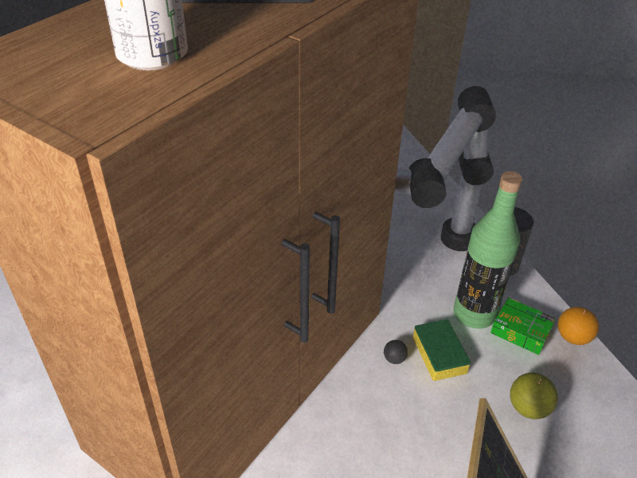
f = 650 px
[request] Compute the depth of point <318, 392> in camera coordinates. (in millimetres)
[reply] Its depth is about 1034 mm.
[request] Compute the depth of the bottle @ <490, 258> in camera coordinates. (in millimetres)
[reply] Its depth is about 1023 mm.
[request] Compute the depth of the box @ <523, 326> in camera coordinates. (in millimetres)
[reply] Its depth is about 1104 mm.
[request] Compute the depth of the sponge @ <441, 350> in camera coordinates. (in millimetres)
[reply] Its depth is about 1061 mm.
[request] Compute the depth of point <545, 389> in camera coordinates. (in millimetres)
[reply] Its depth is about 970 mm.
